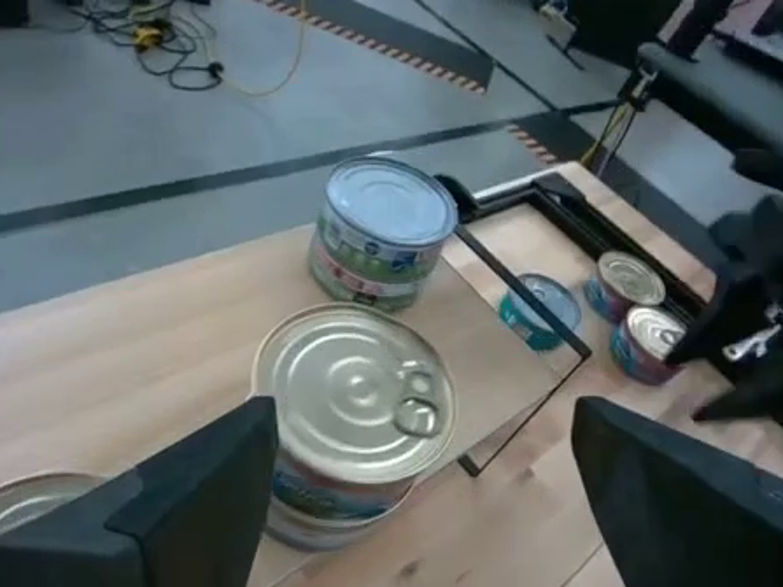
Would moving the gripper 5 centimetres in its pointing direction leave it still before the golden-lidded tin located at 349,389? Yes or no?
Yes.

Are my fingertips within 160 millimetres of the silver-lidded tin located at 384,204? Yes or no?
No.

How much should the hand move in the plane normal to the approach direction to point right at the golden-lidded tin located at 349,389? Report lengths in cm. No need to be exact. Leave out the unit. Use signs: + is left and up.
+2, -5

